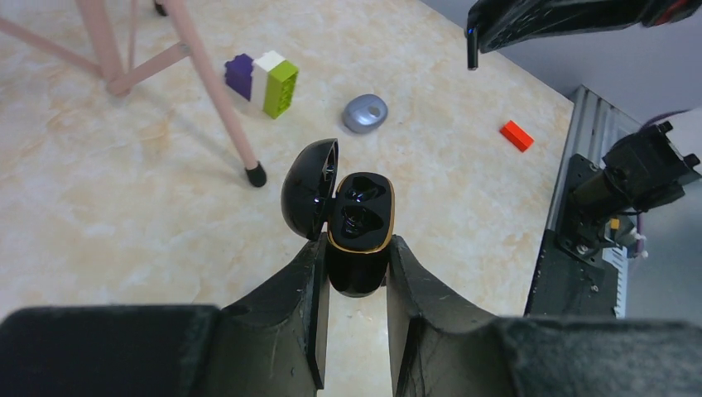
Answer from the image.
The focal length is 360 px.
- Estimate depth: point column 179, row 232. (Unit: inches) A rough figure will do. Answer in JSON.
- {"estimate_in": 13}
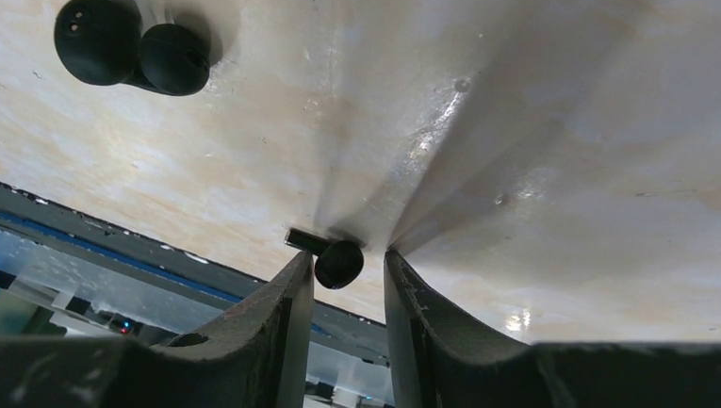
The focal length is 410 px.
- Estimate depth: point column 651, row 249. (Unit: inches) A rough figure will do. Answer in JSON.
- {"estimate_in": 4}
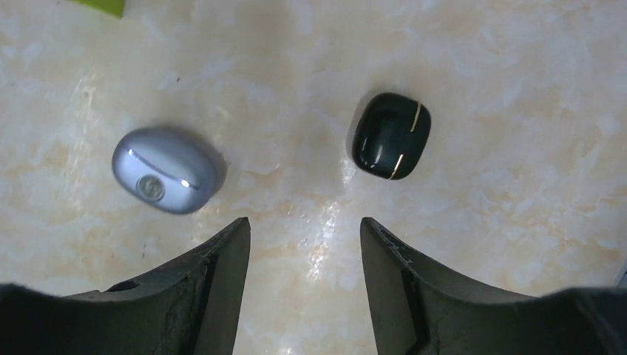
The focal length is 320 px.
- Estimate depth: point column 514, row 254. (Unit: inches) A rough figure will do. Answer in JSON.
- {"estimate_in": 10}
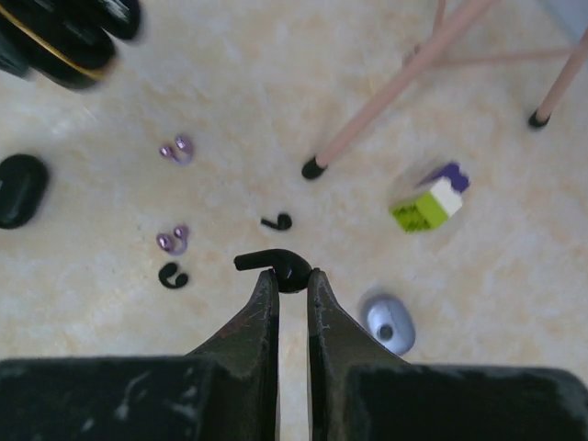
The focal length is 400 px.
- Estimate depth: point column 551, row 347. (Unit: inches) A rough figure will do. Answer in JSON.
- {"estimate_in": 17}
